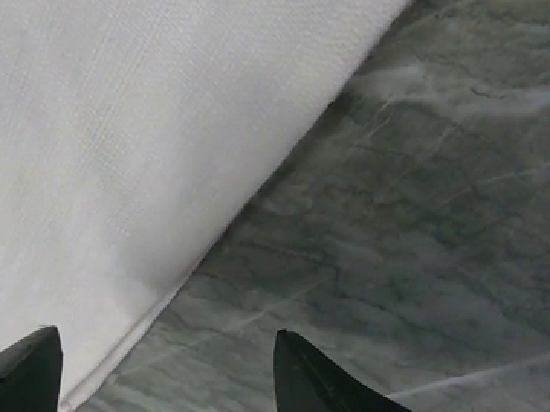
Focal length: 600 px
<question>Compute the distance along the gripper's forward axis from the finger tips to the cloth near (9, 113).</question>
<answer>~4.5 cm</answer>
<question>How far should you strafe to line up with the cloth near (9, 113)?</question>
<answer>left by 3.9 cm</answer>
